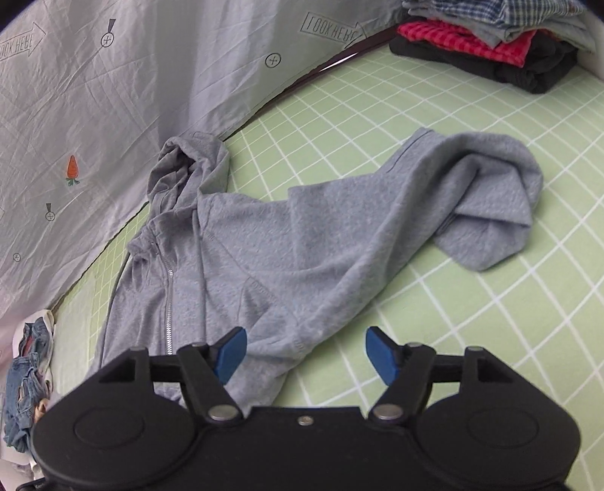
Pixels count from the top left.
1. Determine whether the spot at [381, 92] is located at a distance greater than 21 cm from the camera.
Yes
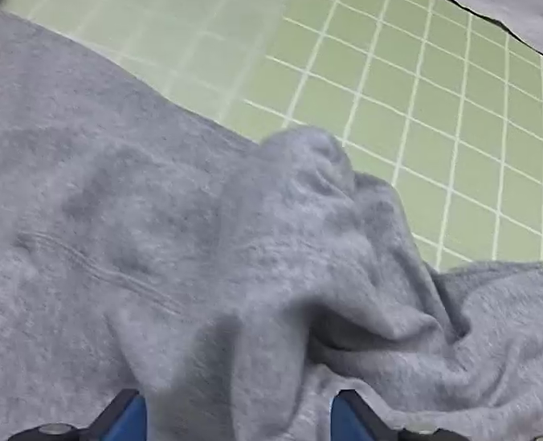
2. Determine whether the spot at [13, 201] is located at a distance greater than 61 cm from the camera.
No
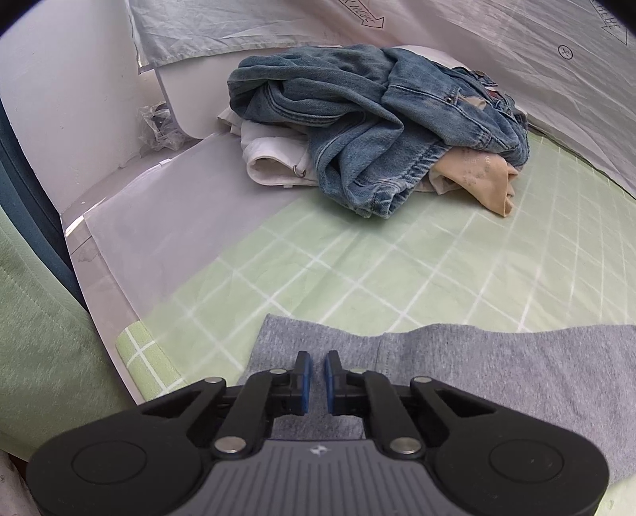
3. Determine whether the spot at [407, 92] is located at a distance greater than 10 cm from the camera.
Yes
